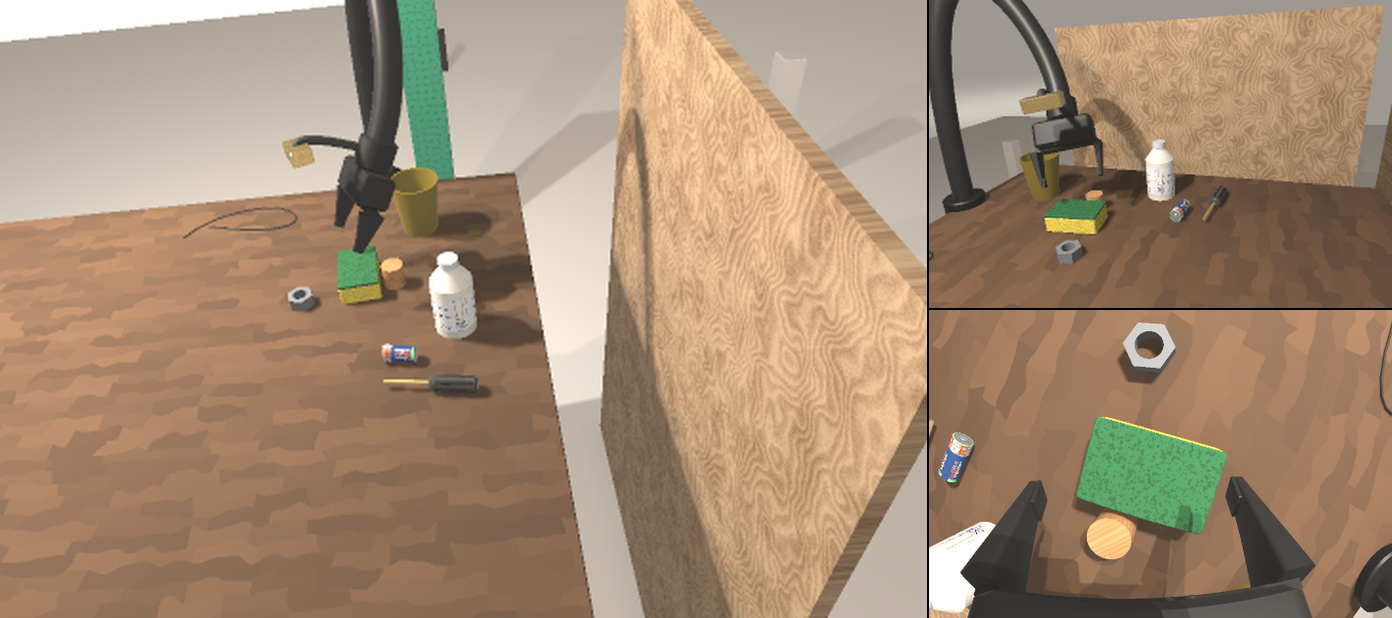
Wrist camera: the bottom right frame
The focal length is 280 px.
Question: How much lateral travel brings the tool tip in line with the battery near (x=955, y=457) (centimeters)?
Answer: Left 19 cm

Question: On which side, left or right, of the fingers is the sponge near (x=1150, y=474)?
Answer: Right

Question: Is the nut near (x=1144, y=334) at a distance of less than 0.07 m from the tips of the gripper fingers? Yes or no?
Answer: No

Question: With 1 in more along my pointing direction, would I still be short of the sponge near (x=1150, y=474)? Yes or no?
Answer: Yes

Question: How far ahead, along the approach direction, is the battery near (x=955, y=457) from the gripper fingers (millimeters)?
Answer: 87 mm

